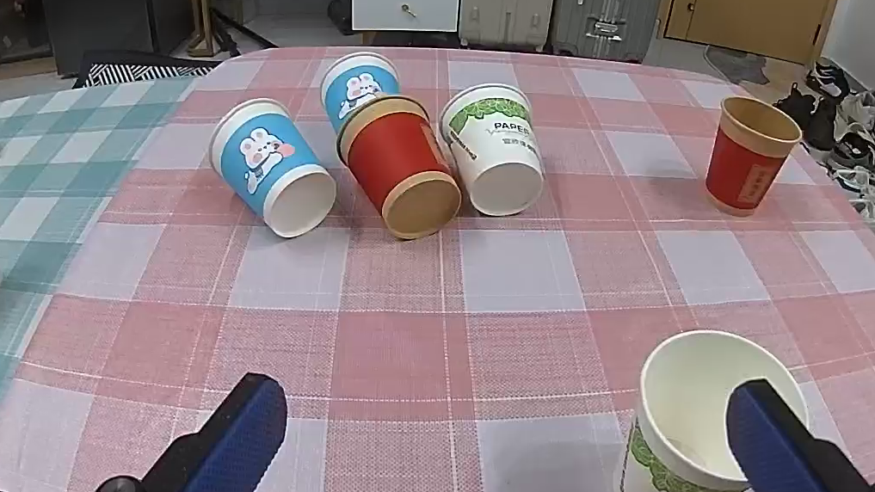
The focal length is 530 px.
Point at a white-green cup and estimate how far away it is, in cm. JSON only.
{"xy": [494, 149], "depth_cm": 37.0}
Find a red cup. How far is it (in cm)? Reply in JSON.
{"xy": [750, 156], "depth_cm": 39.5}
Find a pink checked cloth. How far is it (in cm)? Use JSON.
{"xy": [432, 341], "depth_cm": 30.4}
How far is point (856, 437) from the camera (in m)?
0.269
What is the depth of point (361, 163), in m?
0.360
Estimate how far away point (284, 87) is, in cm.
52.5
